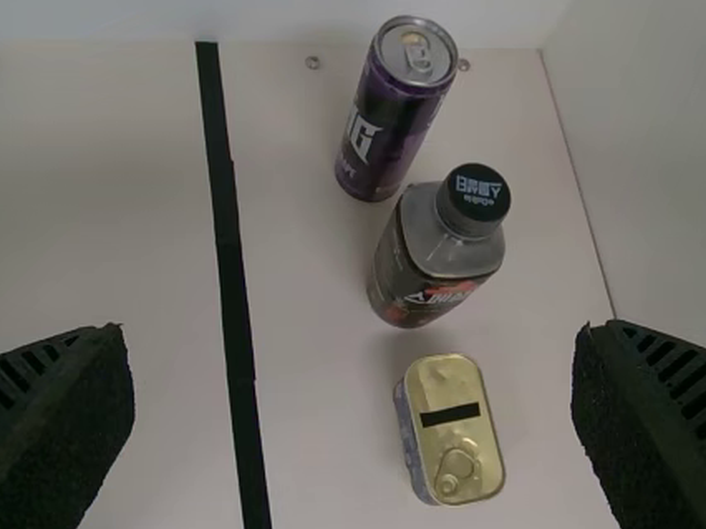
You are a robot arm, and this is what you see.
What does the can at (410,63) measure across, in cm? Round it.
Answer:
Around 5 cm.
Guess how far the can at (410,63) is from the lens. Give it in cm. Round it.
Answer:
Around 40 cm.
